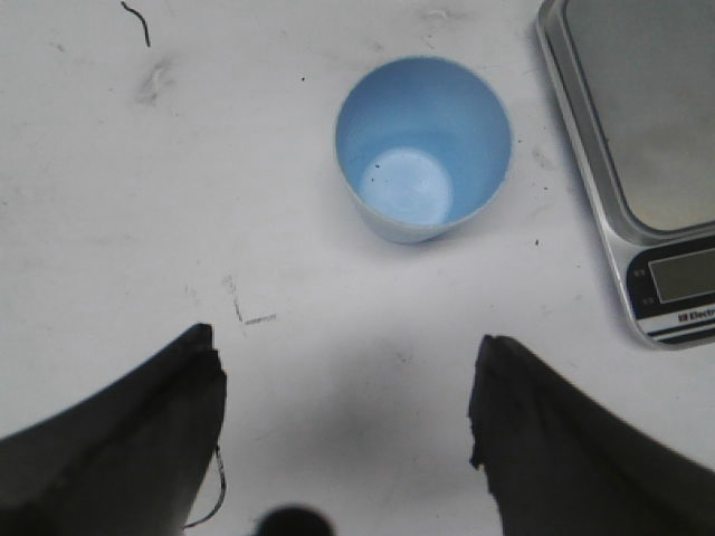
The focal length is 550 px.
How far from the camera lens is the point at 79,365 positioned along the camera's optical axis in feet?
0.946

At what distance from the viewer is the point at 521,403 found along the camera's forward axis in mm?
94

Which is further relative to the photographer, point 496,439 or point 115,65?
point 115,65

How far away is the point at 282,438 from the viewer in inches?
11.10

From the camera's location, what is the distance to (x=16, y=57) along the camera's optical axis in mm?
326

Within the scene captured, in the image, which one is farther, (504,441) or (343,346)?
(343,346)

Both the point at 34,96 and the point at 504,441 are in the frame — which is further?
the point at 34,96

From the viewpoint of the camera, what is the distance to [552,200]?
1.015 ft

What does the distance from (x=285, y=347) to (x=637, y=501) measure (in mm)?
239

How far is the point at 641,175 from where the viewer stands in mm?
273

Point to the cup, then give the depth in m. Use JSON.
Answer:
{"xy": [425, 149], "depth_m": 0.309}

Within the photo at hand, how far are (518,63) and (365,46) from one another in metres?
0.092

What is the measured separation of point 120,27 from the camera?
330mm

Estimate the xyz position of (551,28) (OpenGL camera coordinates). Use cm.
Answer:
(10.5, 11.7, -30.0)

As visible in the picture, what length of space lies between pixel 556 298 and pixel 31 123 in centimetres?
31.1

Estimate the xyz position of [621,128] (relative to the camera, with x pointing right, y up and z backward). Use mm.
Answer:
(132, 57, -277)

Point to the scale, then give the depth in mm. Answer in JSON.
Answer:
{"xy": [637, 155], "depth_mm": 274}

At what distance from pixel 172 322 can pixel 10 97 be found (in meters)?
0.165

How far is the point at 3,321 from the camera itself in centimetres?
29.3
